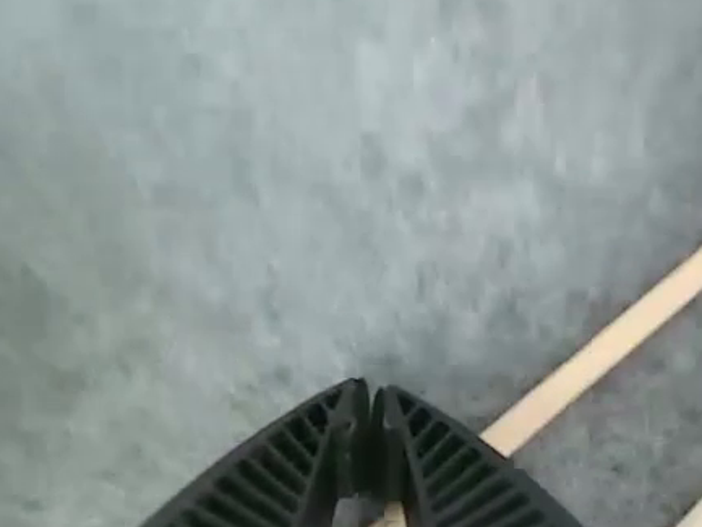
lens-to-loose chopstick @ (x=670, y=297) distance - 0.14 m
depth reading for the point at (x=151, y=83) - 0.16 m
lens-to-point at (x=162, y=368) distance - 0.14 m
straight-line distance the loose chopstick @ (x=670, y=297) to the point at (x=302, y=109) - 0.08 m
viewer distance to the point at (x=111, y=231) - 0.15 m
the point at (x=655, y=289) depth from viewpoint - 0.14 m
